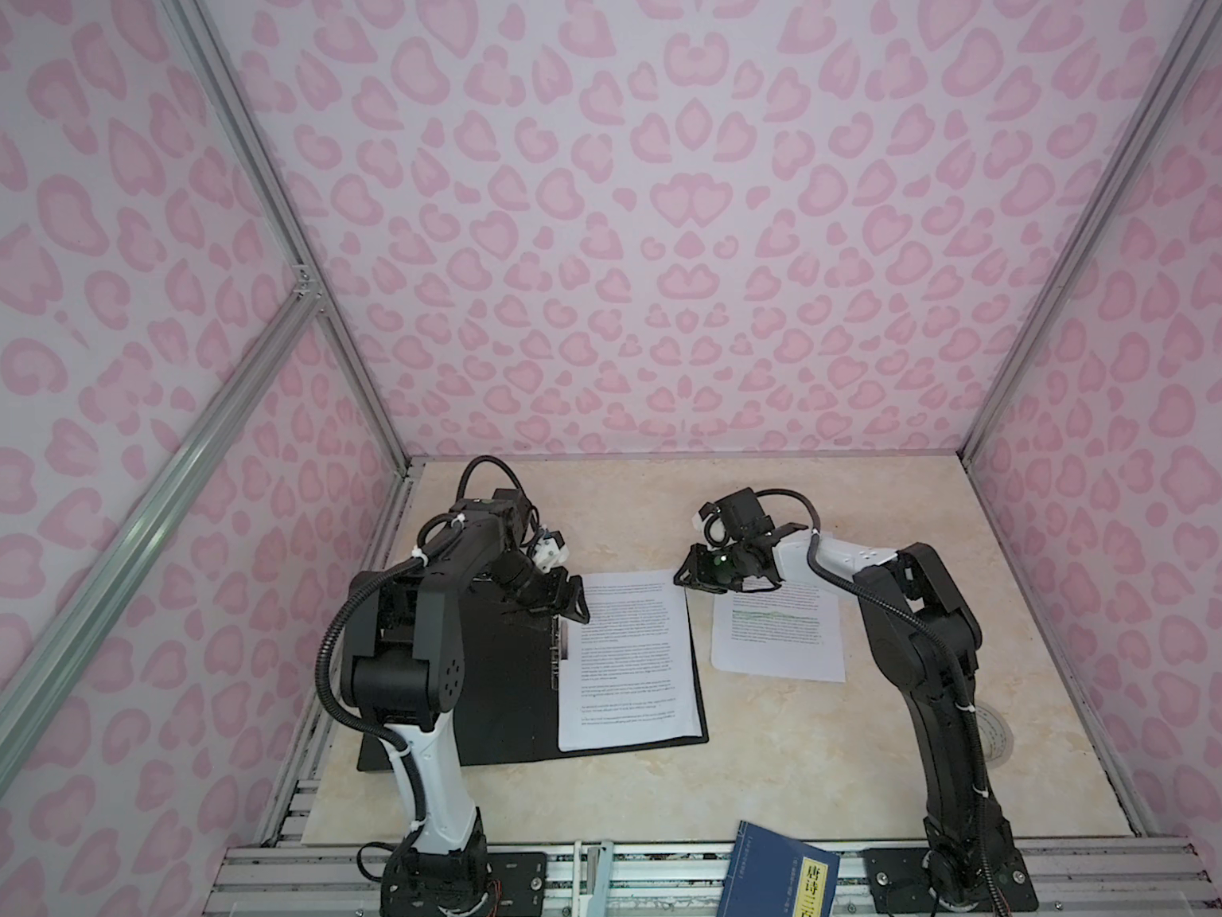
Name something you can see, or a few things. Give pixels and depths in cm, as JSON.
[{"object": "aluminium base rail", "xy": [1121, 896], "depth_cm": 74.3}, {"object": "aluminium diagonal frame bar", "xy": [50, 661], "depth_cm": 51.9}]
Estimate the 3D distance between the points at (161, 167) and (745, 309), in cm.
79.6
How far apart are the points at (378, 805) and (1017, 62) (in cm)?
129.1
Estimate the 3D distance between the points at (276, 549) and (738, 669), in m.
0.72
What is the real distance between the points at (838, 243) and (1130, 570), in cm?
65.3
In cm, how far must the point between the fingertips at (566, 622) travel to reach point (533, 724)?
15.5
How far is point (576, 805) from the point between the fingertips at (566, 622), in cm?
25.8
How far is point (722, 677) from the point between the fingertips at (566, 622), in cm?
26.1
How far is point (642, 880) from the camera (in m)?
0.76
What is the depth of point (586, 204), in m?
0.89
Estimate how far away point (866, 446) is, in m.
1.26
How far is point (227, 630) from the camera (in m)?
0.78
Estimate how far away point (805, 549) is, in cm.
73.4
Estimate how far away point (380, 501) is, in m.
1.20
